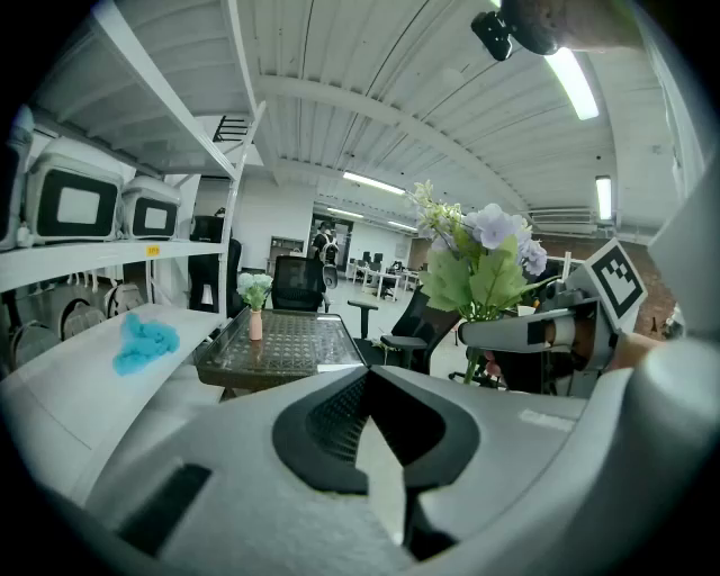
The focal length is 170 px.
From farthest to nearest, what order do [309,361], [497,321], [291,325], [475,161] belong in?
[475,161]
[291,325]
[309,361]
[497,321]

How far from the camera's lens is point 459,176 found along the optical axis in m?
2.492

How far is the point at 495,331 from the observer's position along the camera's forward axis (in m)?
0.125

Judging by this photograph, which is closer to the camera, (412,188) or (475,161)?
(475,161)

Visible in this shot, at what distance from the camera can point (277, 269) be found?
5.067ft

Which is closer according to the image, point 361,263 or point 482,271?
point 482,271

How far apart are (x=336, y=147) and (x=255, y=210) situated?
260.7 cm

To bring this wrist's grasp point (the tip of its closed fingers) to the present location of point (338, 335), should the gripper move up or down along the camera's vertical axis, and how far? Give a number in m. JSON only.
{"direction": "down", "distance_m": 0.209}

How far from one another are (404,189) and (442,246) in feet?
10.636

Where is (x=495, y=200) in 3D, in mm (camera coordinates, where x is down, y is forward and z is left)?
(-1847, 2899, -2818)

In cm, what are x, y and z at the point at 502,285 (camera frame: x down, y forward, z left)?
(-0.1, 13.4, -12.9)

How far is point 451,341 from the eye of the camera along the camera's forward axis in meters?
2.540

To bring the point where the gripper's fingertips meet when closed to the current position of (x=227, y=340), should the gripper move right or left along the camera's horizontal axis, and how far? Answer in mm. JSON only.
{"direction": "left", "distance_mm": 590}

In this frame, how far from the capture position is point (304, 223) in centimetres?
411.4

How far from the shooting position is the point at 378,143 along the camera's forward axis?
7.045 ft

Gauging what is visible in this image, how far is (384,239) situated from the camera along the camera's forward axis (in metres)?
4.784

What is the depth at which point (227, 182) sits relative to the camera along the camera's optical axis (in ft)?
10.283

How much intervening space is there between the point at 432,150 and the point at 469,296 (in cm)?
292.0

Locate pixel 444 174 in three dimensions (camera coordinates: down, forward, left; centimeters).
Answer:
(-203.6, 260.7, -146.3)

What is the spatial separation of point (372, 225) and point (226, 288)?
4120mm

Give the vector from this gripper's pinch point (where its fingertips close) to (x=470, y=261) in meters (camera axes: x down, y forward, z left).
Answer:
(-0.079, 0.049, -0.102)

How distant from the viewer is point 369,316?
3.084 m

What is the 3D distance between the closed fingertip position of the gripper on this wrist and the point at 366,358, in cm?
98.8

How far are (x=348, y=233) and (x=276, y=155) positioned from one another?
2.538 m

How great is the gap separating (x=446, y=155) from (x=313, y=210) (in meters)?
3.368

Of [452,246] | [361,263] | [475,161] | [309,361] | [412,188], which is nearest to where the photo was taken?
[452,246]

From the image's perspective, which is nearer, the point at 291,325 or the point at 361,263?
the point at 291,325
